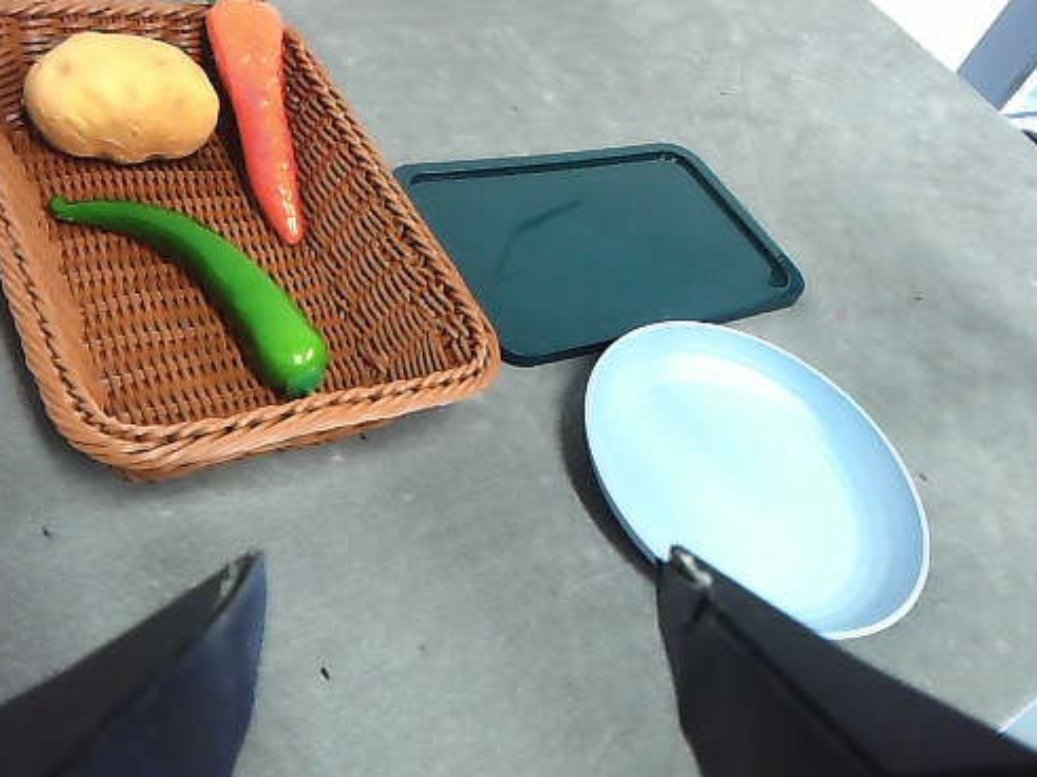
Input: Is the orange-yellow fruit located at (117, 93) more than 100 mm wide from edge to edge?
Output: No
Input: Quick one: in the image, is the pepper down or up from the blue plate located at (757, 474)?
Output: Up
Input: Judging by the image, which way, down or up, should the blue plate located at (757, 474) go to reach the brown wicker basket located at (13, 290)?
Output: Up
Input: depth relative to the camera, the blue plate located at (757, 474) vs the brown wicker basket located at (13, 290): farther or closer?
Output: Farther
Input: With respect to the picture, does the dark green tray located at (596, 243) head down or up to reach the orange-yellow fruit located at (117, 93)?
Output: Up
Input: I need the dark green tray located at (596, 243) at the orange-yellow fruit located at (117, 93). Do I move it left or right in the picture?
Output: Left
